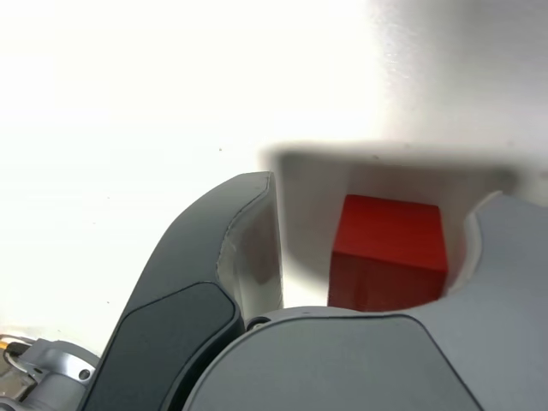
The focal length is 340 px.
Operator: Looking at this photo, what's the depth of the spot at pixel 181,324? Answer in a sentence.
Robot: The range from the camera to the spot at pixel 181,324 is 0.067 m.
Operator: What's the distance from my viewpoint to the red cube near 390,249? Answer in a sentence.
Robot: Measured from the camera, the red cube near 390,249 is 0.118 m away.
Operator: The spot at pixel 287,224 — depth? Answer in a sentence.
Robot: The spot at pixel 287,224 appears at a camera distance of 0.175 m.
Operator: Measure the straight-line distance from the spot at pixel 385,328 to the red cube near 390,249. Answer in a sentence.
Robot: The spot at pixel 385,328 and the red cube near 390,249 sit about 0.065 m from each other.
